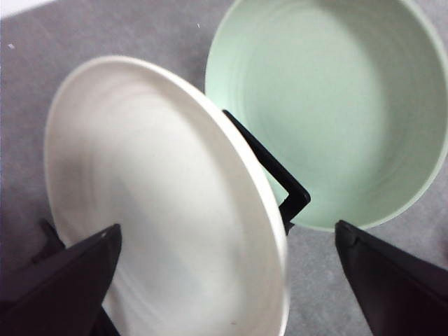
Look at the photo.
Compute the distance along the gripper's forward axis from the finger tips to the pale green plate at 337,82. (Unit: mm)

approximately 144 mm

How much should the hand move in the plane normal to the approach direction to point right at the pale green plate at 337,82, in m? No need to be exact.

0.08 m to the right; 0.05 m up

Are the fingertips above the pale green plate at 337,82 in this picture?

no

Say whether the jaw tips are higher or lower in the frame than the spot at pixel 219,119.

lower

